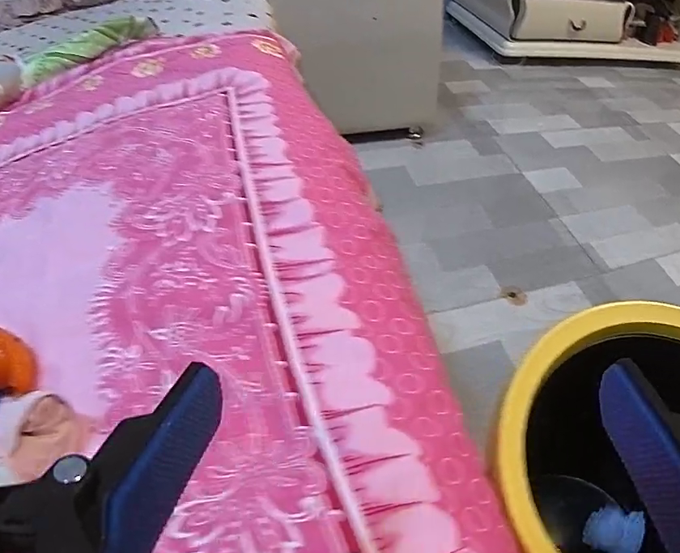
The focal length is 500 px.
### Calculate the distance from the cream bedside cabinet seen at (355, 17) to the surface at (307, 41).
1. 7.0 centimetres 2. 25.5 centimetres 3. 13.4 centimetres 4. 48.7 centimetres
3

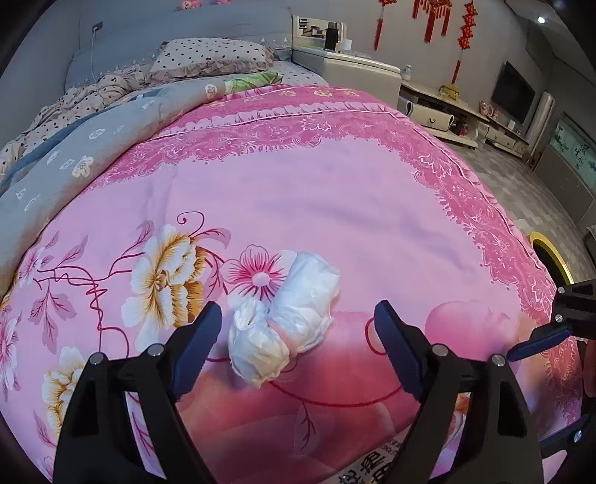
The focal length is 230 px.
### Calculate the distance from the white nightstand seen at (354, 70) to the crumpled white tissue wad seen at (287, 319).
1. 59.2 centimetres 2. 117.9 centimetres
2

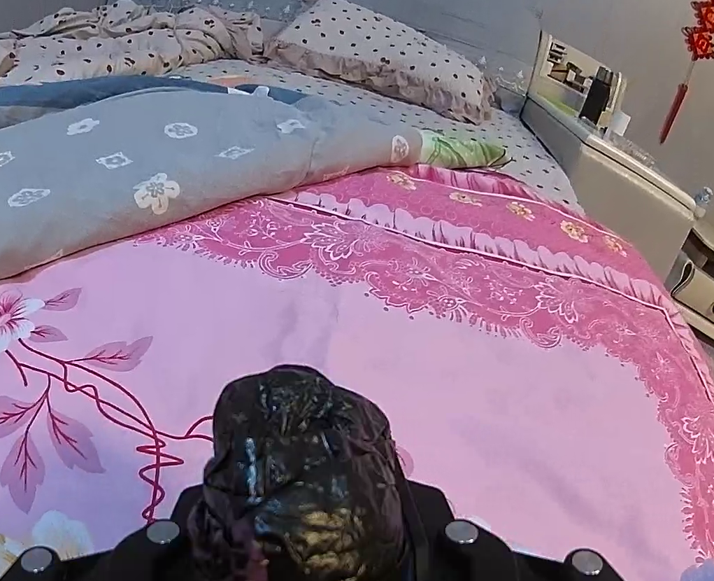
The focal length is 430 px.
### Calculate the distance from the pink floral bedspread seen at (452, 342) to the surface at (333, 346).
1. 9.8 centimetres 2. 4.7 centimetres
1

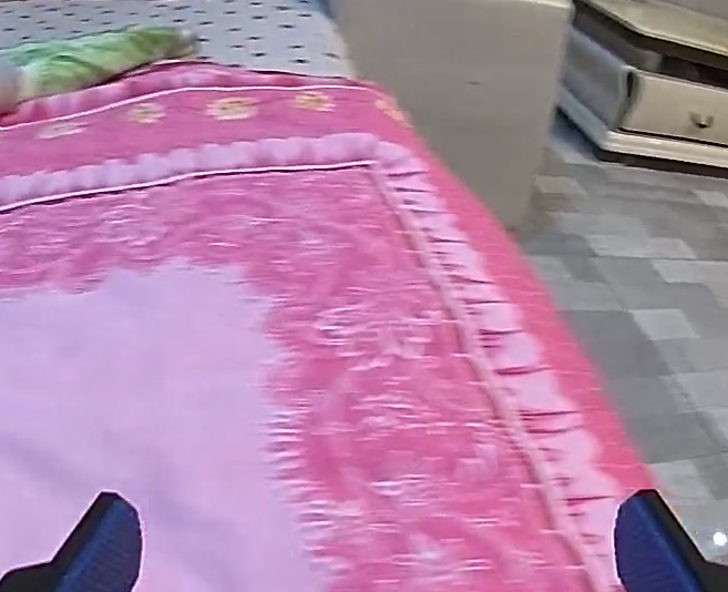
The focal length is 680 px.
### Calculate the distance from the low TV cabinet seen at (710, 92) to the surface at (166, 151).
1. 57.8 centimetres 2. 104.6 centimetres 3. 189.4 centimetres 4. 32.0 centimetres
3

